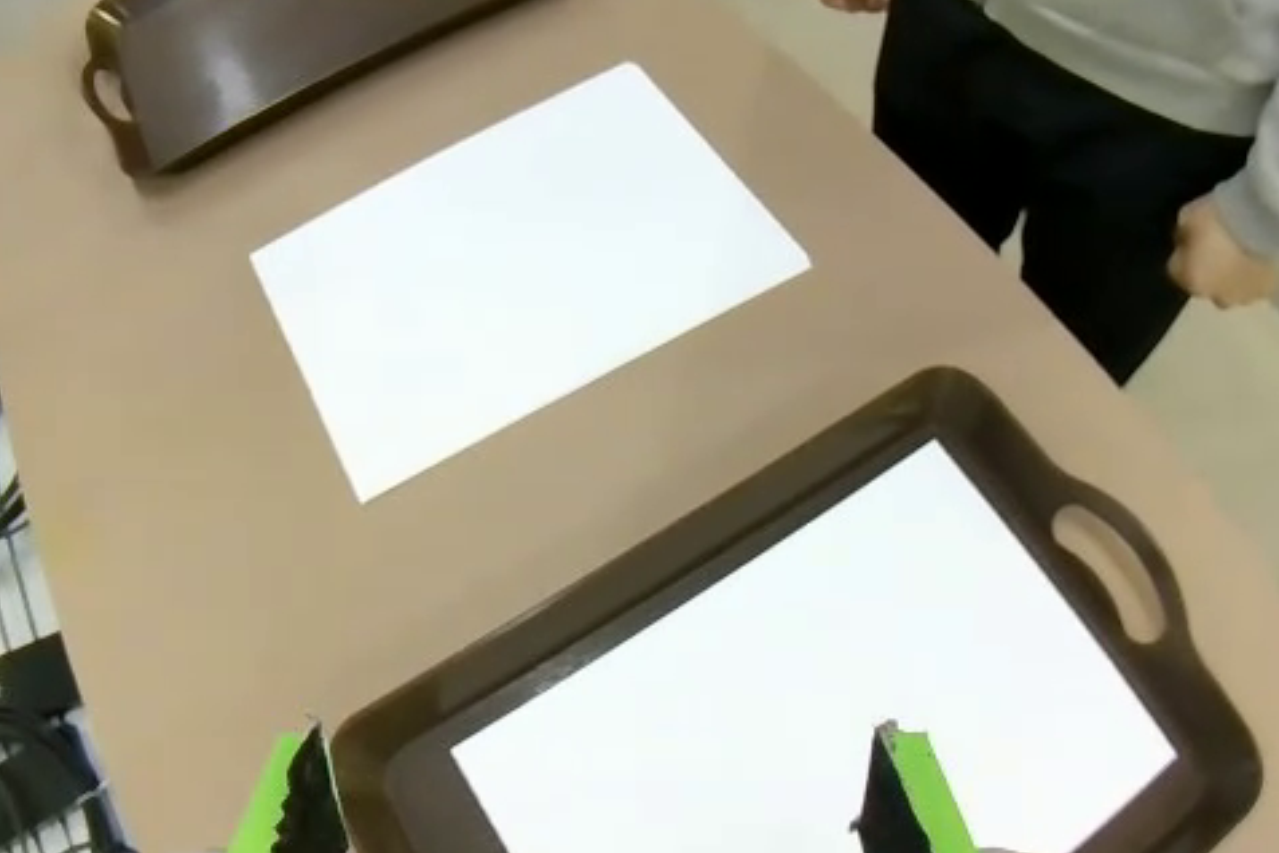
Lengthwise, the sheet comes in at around 295mm.
